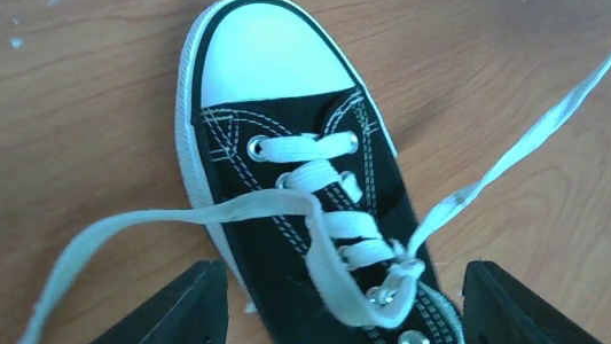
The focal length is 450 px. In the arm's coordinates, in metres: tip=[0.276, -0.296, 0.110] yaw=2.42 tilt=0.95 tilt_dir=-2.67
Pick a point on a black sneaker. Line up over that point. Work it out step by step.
Black sneaker: pixel (276, 112)
Going straight down, the gripper lands at: (252, 303)
Error right in the picture ≈ 0.000 m
Error up in the picture ≈ 0.067 m
Picture right, in the arm's axes = (cos(yaw), sin(yaw)) = (cos(2.42), sin(2.42)) = (-0.751, 0.661)
Picture up, in the arm's axes = (-sin(yaw), cos(yaw)) = (-0.661, -0.751)
Move = error right × picture right + error up × picture up = 0.000 × (-0.751, 0.661) + 0.067 × (-0.661, -0.751) = (-0.044, -0.050) m
Goal = tip + move = (0.276, -0.296) + (-0.044, -0.050) = (0.232, -0.346) m
Distance to move = √((-0.044)² + (-0.050)²) = 0.067 m
Lined up before the move (within 0.02 m)? 0.067 ≥ 0.02, so no
